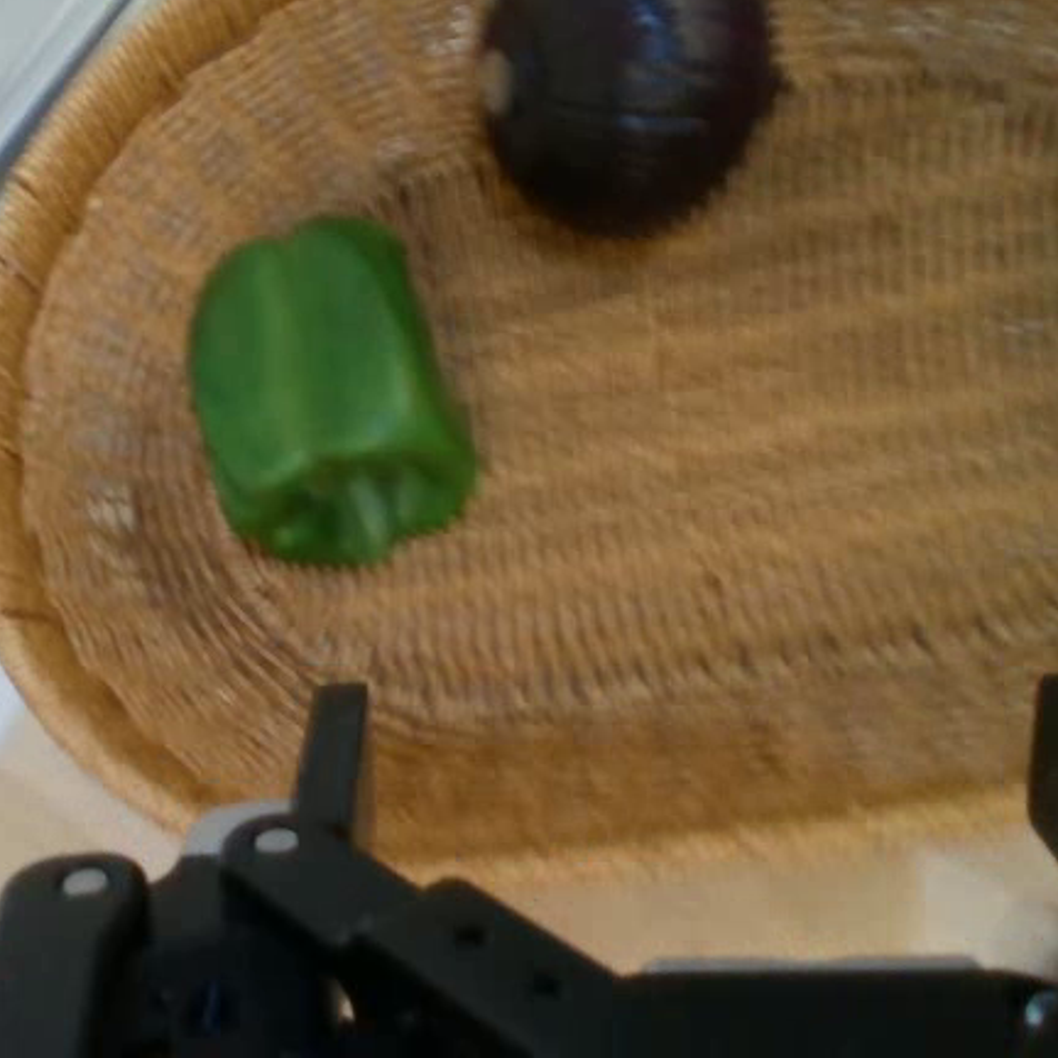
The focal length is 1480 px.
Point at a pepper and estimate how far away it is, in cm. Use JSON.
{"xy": [331, 395], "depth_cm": 35.4}
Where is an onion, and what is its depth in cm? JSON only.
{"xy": [625, 60], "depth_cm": 35.0}
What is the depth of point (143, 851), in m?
0.423
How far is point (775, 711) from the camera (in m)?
0.366
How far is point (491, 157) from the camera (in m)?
0.395
